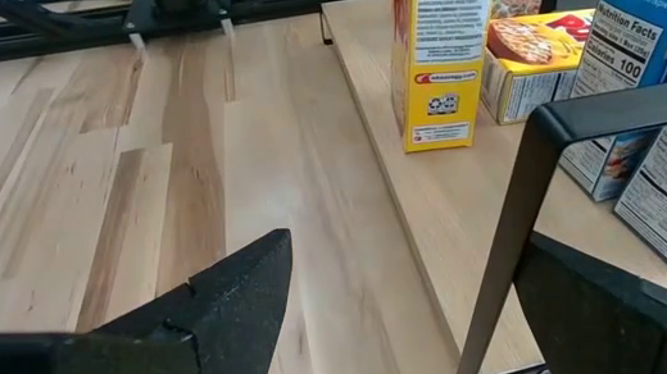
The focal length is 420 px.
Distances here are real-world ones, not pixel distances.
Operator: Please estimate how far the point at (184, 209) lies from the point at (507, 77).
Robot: It's about 247 millimeters.
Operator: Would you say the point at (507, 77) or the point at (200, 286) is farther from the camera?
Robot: Probably the point at (507, 77).
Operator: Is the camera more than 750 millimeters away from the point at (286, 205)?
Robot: no
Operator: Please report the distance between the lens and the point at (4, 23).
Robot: Around 539 millimeters.
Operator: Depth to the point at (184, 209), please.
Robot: Depth: 319 millimeters.
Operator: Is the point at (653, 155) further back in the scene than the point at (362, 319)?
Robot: no
